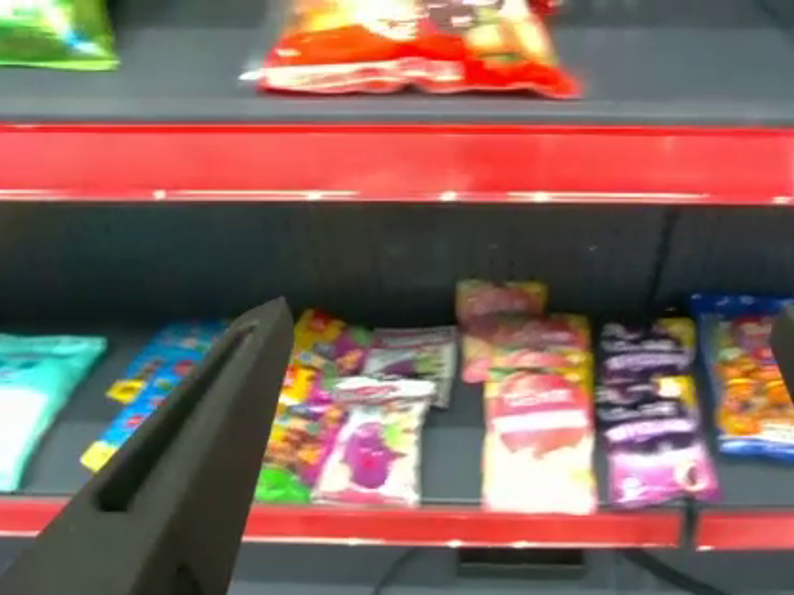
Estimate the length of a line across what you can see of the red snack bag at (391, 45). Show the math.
Real size ≈ 15.6 cm
Endpoints: (278, 43), (553, 49)
Apparent size = √((553 - 278)² + (49 - 43)²) = 275 px
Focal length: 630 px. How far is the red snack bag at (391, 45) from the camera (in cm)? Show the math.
Distance = focal length × real size / apparent size = 630 × 15.6 / 275 = 35.7 cm
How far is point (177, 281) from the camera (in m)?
0.803
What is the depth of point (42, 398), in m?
0.725
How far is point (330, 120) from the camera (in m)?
0.335
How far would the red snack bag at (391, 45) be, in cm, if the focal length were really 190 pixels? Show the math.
Distance = focal length × real size / apparent size = 190 × 15.6 / 275 = 10.8 cm
